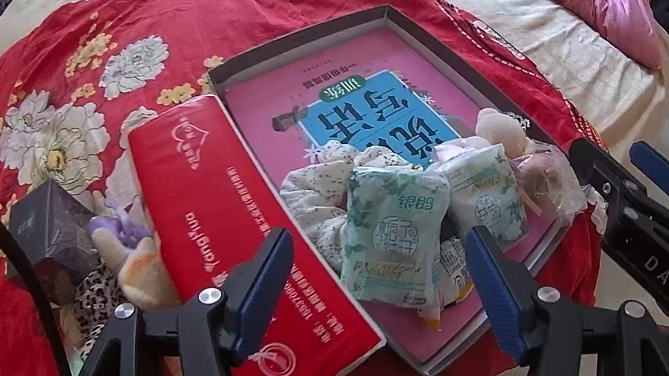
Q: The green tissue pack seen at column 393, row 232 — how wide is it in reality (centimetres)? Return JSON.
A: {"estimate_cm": 5.2}
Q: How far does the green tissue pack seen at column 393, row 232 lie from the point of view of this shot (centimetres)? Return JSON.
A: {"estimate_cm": 16.2}
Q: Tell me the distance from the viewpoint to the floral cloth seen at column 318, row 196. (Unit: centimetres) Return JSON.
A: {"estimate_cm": 21.3}
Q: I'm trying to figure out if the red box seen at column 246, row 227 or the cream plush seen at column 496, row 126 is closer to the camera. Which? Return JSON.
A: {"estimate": "red box"}
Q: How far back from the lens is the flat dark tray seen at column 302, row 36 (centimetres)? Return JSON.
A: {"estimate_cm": 30.9}
